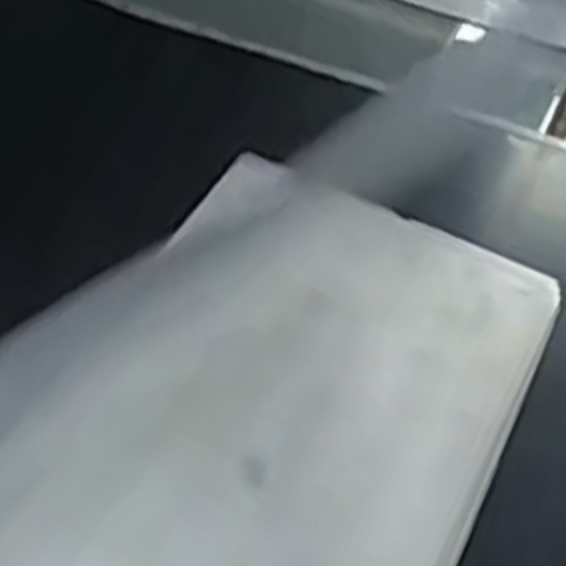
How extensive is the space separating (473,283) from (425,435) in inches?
2.15

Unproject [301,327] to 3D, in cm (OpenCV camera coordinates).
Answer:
(0.5, 1.2, 35.0)

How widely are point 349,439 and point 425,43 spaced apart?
19.0cm

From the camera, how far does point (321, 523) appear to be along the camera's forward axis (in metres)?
0.318

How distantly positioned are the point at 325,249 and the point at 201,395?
6.3cm

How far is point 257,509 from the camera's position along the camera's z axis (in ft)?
1.045

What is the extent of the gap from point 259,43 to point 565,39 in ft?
0.407

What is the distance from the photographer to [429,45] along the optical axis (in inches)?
18.22

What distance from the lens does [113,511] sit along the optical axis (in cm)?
31.0

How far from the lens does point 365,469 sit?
328 mm

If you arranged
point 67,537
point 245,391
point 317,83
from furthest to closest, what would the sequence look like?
point 317,83 > point 245,391 > point 67,537

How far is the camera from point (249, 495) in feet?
1.052

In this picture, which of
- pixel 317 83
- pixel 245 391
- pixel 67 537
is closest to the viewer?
pixel 67 537

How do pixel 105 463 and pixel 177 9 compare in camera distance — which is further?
pixel 177 9

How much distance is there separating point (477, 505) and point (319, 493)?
0.042m

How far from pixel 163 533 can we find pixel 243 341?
0.194 ft

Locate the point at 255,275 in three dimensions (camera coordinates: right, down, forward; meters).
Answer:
(-0.008, -0.002, 0.358)

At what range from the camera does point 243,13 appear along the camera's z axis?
1.526ft

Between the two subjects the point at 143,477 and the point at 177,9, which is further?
the point at 177,9

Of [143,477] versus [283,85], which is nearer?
[143,477]

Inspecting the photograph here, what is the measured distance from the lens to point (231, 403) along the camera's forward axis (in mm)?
332

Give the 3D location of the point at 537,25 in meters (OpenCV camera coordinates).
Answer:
(0.102, -0.103, 0.478)

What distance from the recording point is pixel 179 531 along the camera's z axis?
0.312 metres
